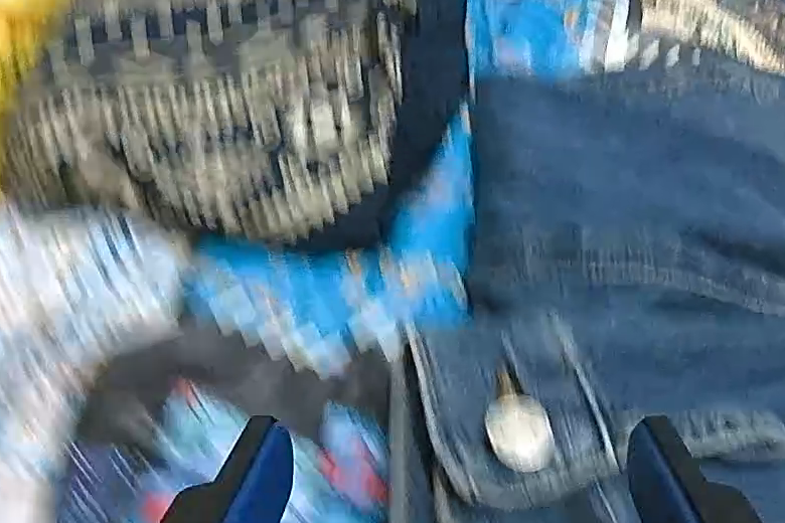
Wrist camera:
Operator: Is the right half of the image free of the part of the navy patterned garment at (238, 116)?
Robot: yes
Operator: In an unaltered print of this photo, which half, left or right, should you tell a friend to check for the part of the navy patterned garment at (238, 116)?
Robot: left
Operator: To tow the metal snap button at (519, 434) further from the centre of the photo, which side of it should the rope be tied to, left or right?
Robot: right
